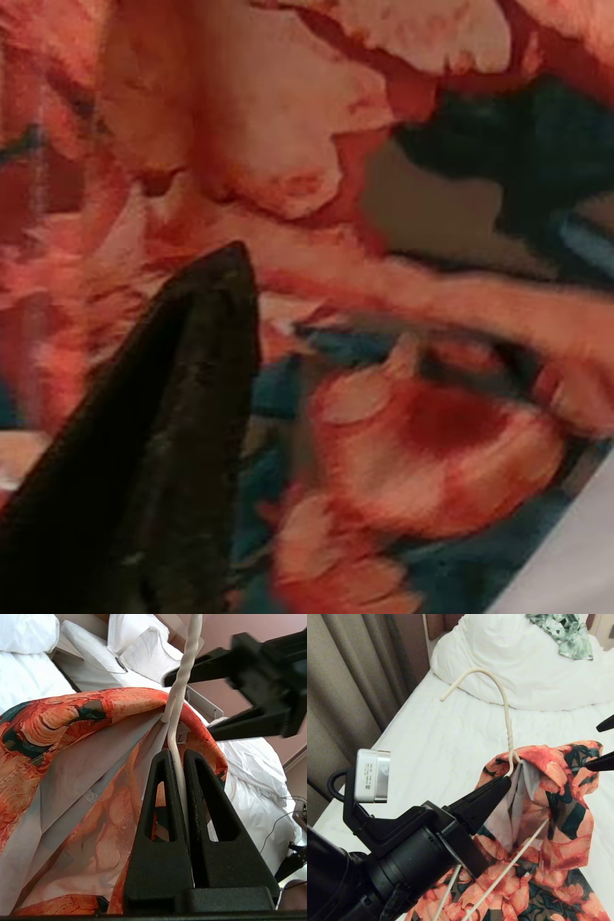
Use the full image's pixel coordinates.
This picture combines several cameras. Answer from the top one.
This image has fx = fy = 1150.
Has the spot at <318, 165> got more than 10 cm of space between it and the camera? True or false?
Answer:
True
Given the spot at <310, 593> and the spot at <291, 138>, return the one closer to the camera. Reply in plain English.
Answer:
Between the spot at <310, 593> and the spot at <291, 138>, the lens is nearest to the spot at <291, 138>.
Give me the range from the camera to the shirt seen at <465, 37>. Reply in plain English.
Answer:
Measured from the camera, the shirt seen at <465, 37> is 14.5 cm away.
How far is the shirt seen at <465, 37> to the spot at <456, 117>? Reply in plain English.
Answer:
The Euclidean distance from the shirt seen at <465, 37> to the spot at <456, 117> measures 1.1 cm.
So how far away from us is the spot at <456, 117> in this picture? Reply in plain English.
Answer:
Along the camera's viewing axis, the spot at <456, 117> is 15.1 cm out.
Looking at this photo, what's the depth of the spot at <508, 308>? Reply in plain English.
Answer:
The depth of the spot at <508, 308> is 16.1 cm.
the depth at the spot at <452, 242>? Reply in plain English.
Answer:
The distance between the camera and the spot at <452, 242> comes out to 16.0 cm.
